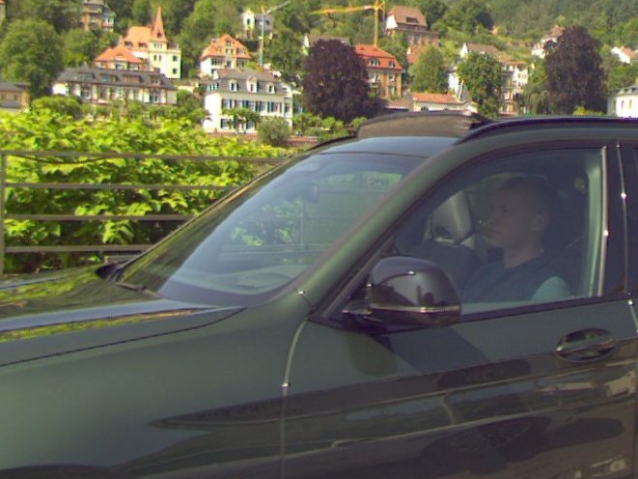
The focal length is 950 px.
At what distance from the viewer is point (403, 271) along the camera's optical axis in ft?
7.98

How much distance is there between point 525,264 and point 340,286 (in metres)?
1.06

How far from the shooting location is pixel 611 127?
119 inches

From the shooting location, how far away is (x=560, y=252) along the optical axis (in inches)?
127

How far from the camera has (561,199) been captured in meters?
3.22

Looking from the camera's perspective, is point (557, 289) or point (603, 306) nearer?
point (603, 306)

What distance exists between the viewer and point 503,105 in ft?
10.3

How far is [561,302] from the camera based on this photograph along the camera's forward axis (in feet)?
9.02

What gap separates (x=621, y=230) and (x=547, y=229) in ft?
0.87

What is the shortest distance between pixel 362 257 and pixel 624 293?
3.12ft

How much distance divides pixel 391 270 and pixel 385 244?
8 centimetres

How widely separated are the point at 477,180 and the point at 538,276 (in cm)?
53

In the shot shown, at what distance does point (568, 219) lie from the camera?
10.6 ft

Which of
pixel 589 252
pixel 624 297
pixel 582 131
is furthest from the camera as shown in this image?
pixel 589 252

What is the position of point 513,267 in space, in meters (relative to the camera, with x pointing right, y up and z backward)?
(0.69, -0.10, -3.30)

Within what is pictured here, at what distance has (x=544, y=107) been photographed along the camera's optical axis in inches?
130

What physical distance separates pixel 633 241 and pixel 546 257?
1.31 feet

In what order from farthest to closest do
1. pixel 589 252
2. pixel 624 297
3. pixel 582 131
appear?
pixel 589 252 > pixel 582 131 > pixel 624 297

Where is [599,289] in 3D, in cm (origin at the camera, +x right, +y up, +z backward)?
(94, -16, -308)

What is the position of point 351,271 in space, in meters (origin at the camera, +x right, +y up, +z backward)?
(0.10, -0.08, -2.60)

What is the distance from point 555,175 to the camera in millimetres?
3156

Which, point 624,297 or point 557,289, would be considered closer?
point 624,297
